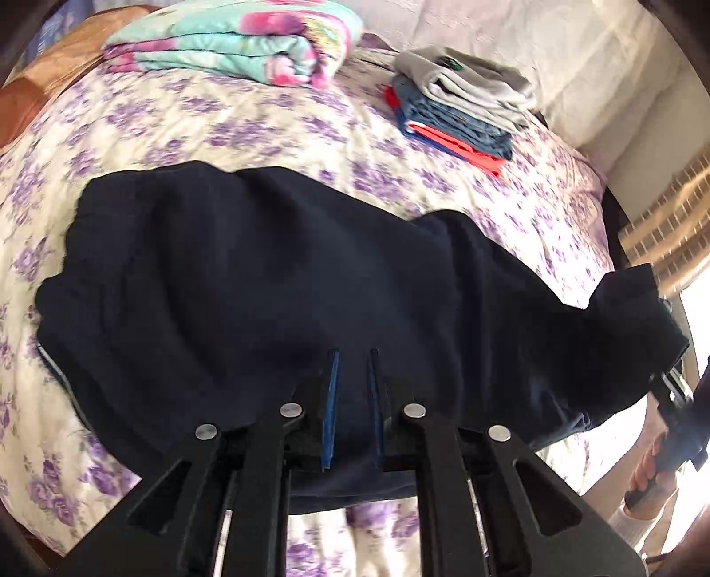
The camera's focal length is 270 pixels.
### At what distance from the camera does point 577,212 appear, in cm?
65.5 cm

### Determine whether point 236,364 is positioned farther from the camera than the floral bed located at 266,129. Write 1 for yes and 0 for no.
0

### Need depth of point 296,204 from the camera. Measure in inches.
5.8 in

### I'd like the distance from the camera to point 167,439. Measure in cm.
8.4 cm

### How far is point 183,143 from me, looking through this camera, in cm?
19.4 cm

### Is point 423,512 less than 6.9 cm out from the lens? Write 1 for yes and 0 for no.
1

